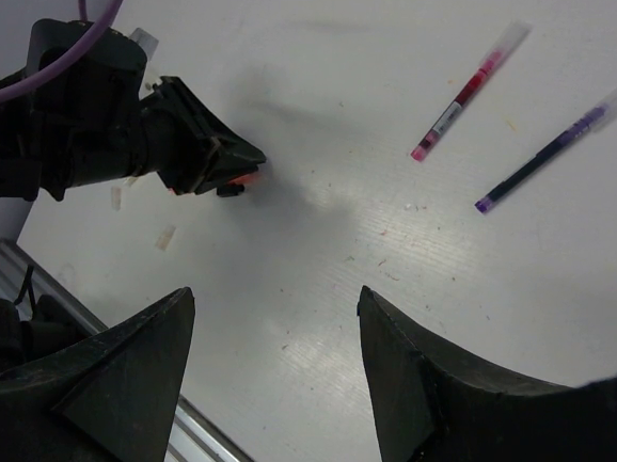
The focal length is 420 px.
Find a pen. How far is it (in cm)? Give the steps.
Position in the image: (517, 32)
Edges: (415, 158), (523, 23)
Size in the image = sqrt((523 - 415)**2 + (158 - 23)**2) = 173 px
Actual size ~ 14.5 cm
Depth = focal length * actual size / size in the image = 420 * 14.5 / 173 = 35.2 cm
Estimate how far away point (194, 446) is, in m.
0.439
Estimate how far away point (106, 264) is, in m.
0.579
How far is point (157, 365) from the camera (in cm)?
10.9
